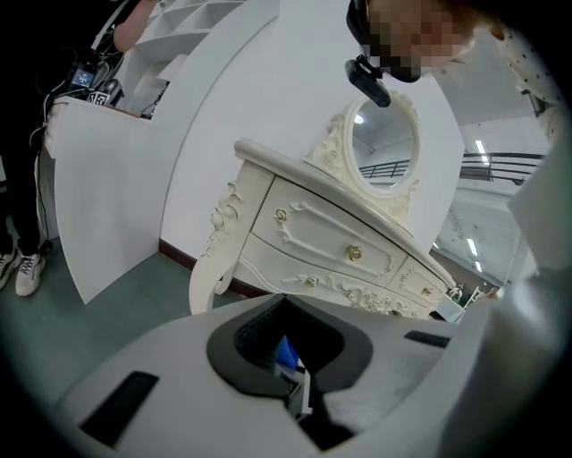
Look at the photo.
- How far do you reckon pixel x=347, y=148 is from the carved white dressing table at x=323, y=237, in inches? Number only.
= 21.4
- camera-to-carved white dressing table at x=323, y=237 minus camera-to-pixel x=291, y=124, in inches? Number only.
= -12.2
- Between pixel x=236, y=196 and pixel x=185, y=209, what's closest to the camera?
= pixel x=236, y=196
